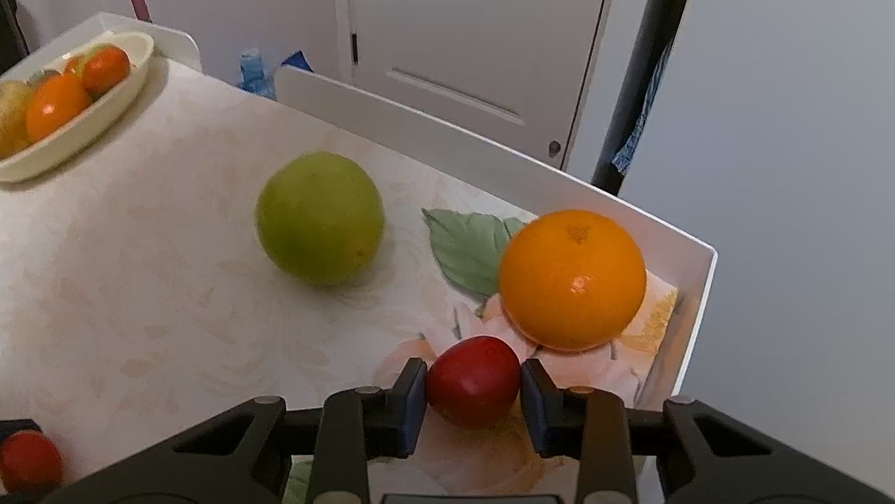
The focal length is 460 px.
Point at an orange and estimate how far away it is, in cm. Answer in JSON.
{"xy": [572, 272], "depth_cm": 16.1}
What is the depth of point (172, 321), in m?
0.174
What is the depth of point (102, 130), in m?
0.248
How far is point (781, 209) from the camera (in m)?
0.218
